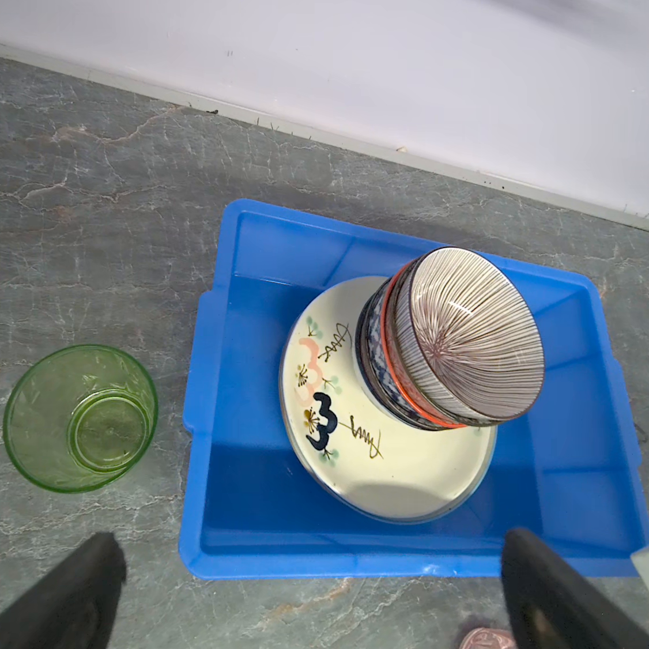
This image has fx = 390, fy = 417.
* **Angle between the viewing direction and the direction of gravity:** 28 degrees
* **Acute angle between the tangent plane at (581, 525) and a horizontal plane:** 89 degrees
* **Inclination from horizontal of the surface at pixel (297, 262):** 89 degrees
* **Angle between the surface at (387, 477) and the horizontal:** 13 degrees
